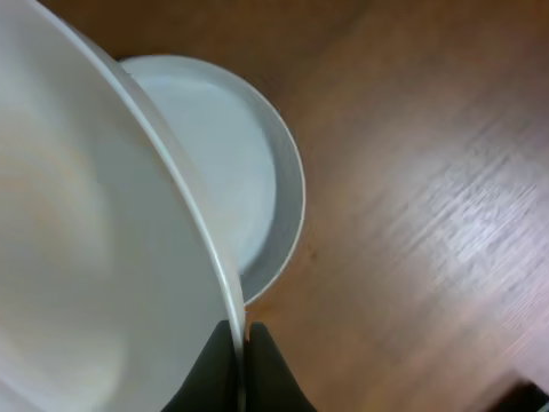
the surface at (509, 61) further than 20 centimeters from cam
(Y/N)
Y
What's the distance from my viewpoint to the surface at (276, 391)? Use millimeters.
approximately 61 millimeters
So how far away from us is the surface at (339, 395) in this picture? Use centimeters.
approximately 31.3 centimeters
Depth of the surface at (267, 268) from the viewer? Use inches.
approximately 11.0 inches
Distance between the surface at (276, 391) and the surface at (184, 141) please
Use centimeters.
approximately 22.8 centimeters
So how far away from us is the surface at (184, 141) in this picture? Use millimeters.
approximately 265 millimeters
